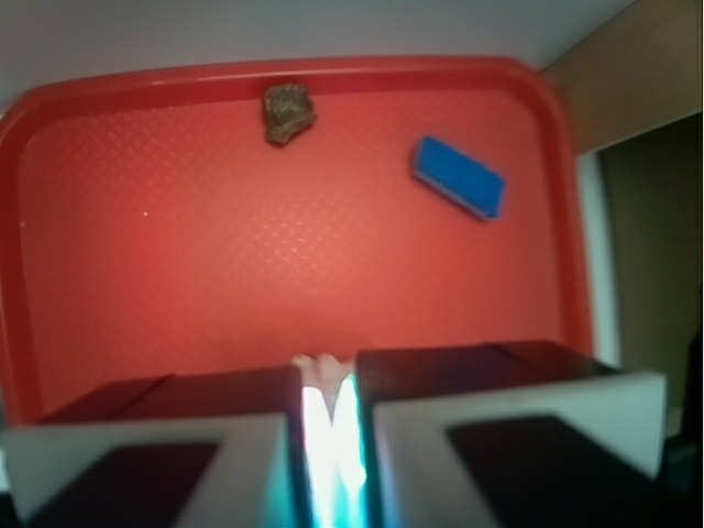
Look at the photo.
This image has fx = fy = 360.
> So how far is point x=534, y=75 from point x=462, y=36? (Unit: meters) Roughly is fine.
I get 0.07 m.
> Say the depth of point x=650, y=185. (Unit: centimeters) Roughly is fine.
The camera is 25 cm from point x=650, y=185.
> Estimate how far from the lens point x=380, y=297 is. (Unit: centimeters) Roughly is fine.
26 cm, roughly.
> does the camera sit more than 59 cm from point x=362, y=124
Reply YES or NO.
NO
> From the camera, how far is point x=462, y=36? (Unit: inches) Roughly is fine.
Somewhere near 9 in.
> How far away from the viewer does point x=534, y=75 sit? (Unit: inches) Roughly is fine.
Depth: 10 in.
